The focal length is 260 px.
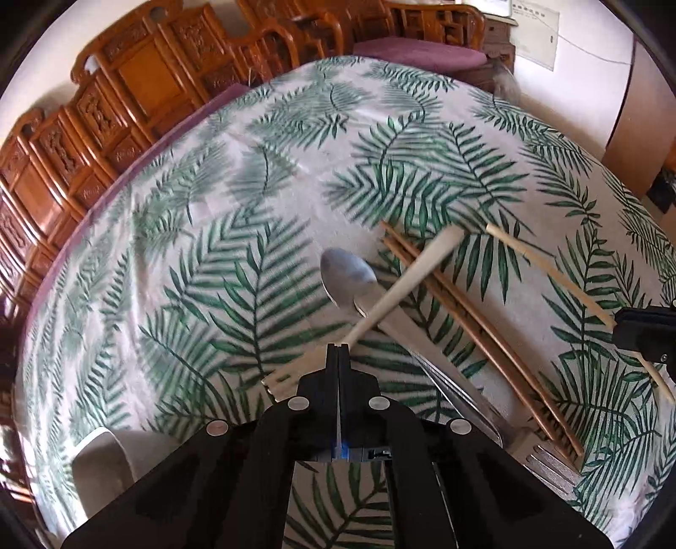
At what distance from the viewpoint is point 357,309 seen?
0.148 m

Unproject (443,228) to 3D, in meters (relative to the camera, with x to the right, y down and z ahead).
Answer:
(0.071, -0.040, 0.162)

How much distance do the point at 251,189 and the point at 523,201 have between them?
236 mm

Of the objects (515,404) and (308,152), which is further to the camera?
(308,152)

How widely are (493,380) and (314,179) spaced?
19.8 centimetres

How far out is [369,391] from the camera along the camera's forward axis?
8.7 cm

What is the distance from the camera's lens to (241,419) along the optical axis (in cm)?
13.4

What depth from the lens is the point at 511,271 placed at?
0.456 ft

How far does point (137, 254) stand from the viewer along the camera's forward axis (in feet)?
0.742

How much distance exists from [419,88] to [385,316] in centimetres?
32.0

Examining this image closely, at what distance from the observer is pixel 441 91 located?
0.830ft

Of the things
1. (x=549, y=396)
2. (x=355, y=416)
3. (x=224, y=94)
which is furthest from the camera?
(x=224, y=94)

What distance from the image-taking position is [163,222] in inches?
9.29

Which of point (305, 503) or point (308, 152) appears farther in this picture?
point (308, 152)

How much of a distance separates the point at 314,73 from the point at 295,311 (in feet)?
1.482

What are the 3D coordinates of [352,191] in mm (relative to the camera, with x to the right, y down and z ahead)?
(12, -74, 192)

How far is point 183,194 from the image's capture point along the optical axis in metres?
0.250

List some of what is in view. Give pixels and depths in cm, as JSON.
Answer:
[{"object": "brown chopsticks", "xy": [478, 325], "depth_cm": 13.0}, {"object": "metal spoon", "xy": [349, 275], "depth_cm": 15.9}, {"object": "pale fork", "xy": [406, 279], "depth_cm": 14.8}]
